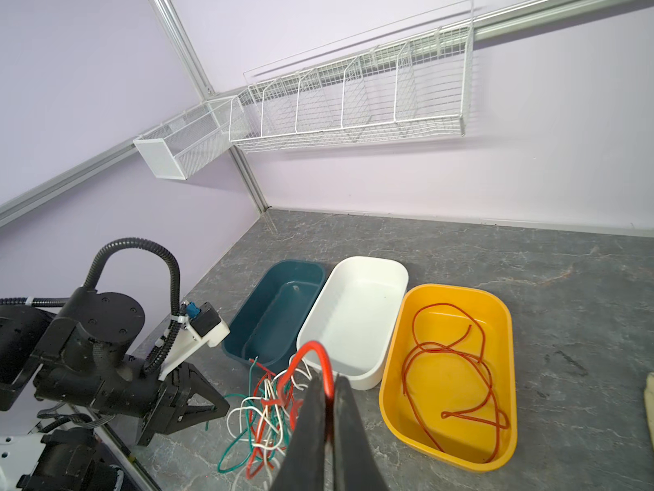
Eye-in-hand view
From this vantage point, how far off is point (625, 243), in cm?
51.6 cm
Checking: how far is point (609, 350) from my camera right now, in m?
0.407 m
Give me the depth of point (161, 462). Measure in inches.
19.5 in
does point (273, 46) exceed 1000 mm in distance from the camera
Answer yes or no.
no
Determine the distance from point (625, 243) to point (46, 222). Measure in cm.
118.3 cm
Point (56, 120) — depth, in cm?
59.4 cm
